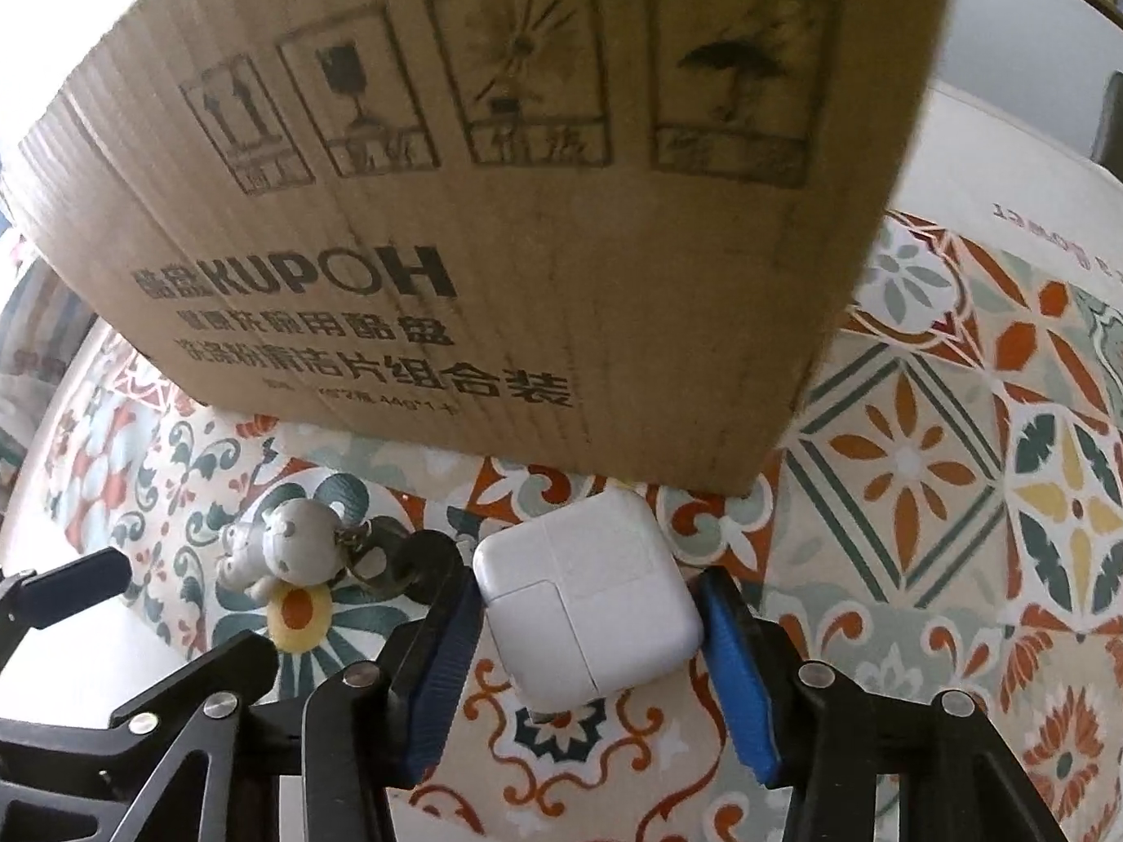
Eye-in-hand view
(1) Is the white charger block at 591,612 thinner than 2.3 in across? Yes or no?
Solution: Yes
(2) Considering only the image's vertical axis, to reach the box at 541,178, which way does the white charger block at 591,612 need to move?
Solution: up
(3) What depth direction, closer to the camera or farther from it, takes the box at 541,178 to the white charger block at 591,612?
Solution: farther
